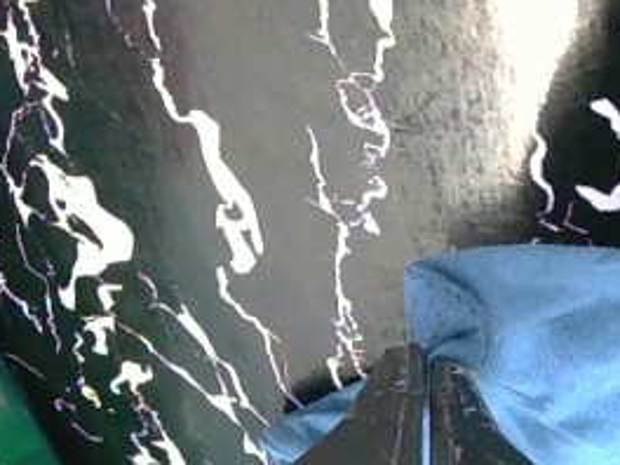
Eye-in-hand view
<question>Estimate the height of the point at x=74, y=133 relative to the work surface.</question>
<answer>Roughly 0.0 inches</answer>
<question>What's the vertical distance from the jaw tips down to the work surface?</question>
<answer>Roughly 3.4 inches</answer>
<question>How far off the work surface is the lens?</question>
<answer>Roughly 7.6 inches</answer>
